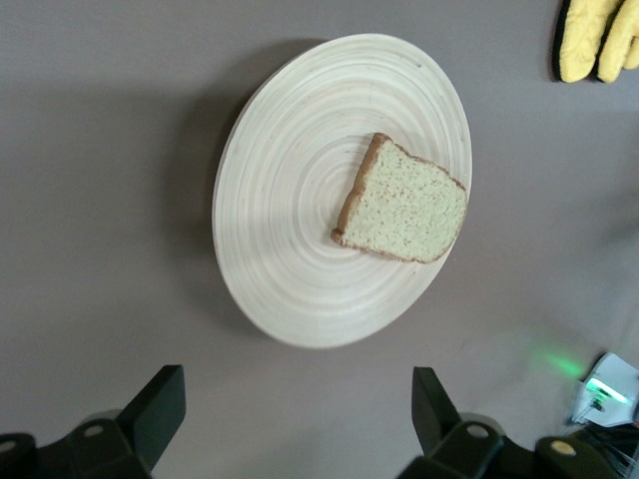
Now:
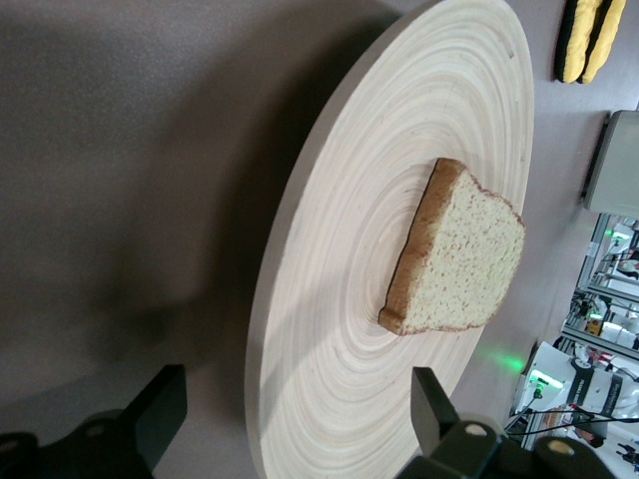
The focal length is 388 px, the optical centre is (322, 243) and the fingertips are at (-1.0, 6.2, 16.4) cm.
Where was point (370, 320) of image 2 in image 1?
[323, 234]
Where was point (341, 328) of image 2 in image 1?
[297, 233]
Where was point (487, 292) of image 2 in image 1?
[430, 237]
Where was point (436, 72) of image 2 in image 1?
[349, 78]
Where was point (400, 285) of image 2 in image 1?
[344, 213]
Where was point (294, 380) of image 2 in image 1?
[257, 262]
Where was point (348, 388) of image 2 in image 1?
[312, 278]
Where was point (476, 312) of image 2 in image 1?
[420, 250]
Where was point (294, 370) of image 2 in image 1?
[256, 256]
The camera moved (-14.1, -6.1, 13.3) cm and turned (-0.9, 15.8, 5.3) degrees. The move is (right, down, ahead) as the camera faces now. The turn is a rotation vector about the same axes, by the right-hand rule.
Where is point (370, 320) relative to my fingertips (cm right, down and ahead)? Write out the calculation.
In image 1: (323, 234)
Lens distortion: small
Without the rotation = (323, 234) rotated by (0.9, -15.8, -5.3) degrees = (212, 232)
Shift in x = 212 − 370 = -158 px
Pixels from centre = 212 − 322 = -110 px
Depth = (focal length × move right − pixels from centre × move ahead) / shift = (388 × (-14.1) − (-110) × 13.3) / (-158) = (-5470.8 − (-1463)) / (-158) = -4007.8 / (-158) = 25.4 cm
Right of the camera = (x − centre x) × depth / focal length = (370 − 322) × 25.4 / 388 = 3.1 cm
Down from the camera = (y − centre y) × depth / focal length = (320 − 243) × 25.4 / 388 = 5.0 cm
Offset = (right, down, depth) − fingertips = (3.1, 5.0, 25.4) − (-1.0, 6.2, 16.4) = (4.1, -1.2, 9.0) cm
Between the fingers? no
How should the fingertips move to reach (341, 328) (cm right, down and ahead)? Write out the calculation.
In image 1: (297, 233)
Lens distortion: small
Without the rotation = (297, 233) rotated by (0.9, -15.8, -5.3) degrees = (184, 234)
Shift in x = 184 − 341 = -157 px
Pixels from centre = 184 − 322 = -138 px
Depth = (focal length × move right − pixels from centre × move ahead) / shift = (388 × (-14.1) − (-138) × 13.3) / (-157) = (-5470.8 − (-1835.4)) / (-157) = -3635.4 / (-157) = 23.2 cm
Right of the camera = (x − centre x) × depth / focal length = (341 − 322) × 23.2 / 388 = 1.1 cm
Down from the camera = (y − centre y) × depth / focal length = (328 − 243) × 23.2 / 388 = 5.1 cm
Offset = (right, down, depth) − fingertips = (1.1, 5.1, 23.2) − (-1.0, 6.2, 16.4) = (2.1, -1.1, 6.8) cm
Between the fingers? no
